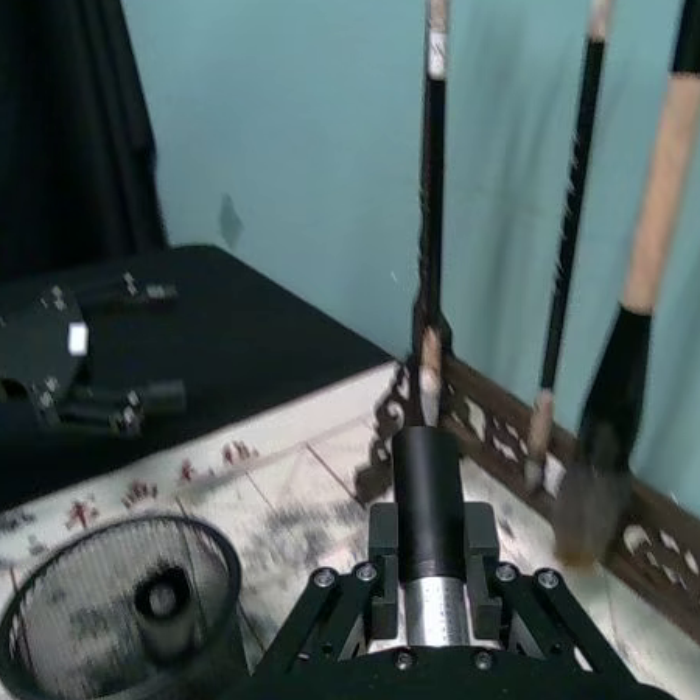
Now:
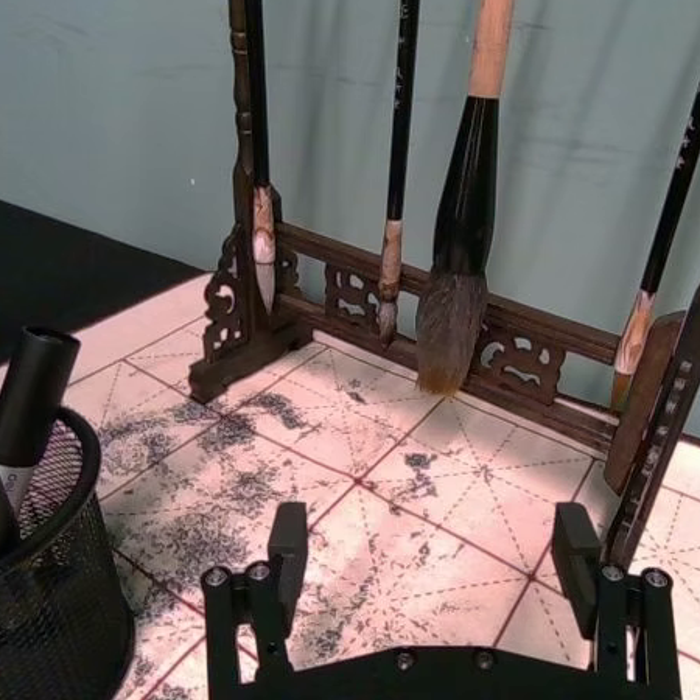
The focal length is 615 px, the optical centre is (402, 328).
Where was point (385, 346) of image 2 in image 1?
[531, 496]
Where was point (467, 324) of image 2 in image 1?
[604, 514]
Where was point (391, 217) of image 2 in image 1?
[543, 384]
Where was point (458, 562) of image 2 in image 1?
out of view
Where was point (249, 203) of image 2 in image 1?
[421, 338]
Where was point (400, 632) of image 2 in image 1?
out of view
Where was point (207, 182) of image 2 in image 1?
[406, 280]
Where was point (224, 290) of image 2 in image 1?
[395, 408]
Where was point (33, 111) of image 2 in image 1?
[278, 198]
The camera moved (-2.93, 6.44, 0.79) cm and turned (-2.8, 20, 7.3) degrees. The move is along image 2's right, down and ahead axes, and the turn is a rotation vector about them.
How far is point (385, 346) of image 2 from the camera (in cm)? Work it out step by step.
Same point in image 1: (531, 496)
Lens distortion: small
With the camera's turn undone = (531, 496) rotated by (2.8, -20, -7.3) degrees = (332, 458)
Parallax in y = 458 - 346 = 112 px
Pixels from centre = 458 - 328 = 130 px
Depth = (focal length × move down - pixels from centre × move ahead) / parallax = (615 × 6.44 - 130 × 0.79) / 112 = (3960.6 - 102.7) / 112 = 3857.9 / 112 = 34.4 cm
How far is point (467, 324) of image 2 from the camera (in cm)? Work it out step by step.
Same point in image 1: (604, 514)
Lens distortion: small
With the camera's turn undone = (604, 514) rotated by (2.8, -20, -7.3) degrees = (400, 460)
Parallax in y = 460 - 324 = 136 px
Pixels from centre = 460 - 328 = 132 px
Depth = (focal length × move down - pixels from centre × move ahead) / parallax = (615 × 6.44 - 132 × 0.79) / 136 = (3960.6 - 104.28) / 136 = 3856.32 / 136 = 28.4 cm
